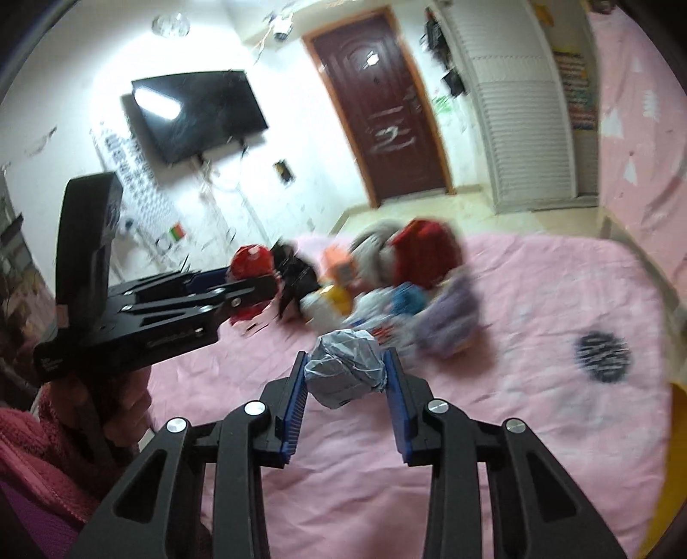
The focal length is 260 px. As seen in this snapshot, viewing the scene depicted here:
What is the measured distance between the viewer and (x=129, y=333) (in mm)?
95

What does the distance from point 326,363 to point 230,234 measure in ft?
4.675

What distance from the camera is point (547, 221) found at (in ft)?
4.833

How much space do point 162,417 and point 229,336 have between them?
14.3cm

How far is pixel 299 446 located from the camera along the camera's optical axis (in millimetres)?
168

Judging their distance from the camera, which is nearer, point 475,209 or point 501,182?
point 501,182

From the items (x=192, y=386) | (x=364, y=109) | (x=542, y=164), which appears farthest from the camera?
(x=364, y=109)

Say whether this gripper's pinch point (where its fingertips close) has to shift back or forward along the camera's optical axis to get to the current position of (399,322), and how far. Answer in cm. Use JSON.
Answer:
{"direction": "forward", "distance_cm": 6.5}

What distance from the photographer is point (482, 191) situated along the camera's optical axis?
217.0 centimetres

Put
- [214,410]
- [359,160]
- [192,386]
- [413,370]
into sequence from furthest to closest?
1. [359,160]
2. [192,386]
3. [214,410]
4. [413,370]

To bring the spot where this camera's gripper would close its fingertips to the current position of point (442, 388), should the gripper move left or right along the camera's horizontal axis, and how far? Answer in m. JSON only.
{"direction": "right", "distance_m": 0.069}

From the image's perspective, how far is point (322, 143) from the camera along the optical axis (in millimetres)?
2384

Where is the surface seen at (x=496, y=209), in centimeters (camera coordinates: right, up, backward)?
(121.7, 68.0, -178.5)

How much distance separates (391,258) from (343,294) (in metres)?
0.065

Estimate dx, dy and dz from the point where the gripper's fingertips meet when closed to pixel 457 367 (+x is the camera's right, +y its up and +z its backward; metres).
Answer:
(0.084, -0.019, -0.052)

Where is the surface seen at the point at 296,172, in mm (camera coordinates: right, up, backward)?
(-398, 1001, -1982)

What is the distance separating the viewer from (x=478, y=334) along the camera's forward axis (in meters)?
0.197

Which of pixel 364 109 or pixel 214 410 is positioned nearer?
pixel 214 410

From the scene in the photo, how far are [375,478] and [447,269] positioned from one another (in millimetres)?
205

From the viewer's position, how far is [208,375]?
27.5cm

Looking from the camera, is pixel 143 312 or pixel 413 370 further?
pixel 413 370

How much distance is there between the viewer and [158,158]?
0.889 metres

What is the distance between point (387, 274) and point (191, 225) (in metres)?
1.186

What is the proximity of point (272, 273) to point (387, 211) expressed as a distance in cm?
251.8

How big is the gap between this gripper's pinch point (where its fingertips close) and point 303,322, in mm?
171

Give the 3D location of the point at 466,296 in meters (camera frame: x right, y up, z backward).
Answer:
(0.090, -0.002, -0.180)

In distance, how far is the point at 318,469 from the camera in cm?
14.9
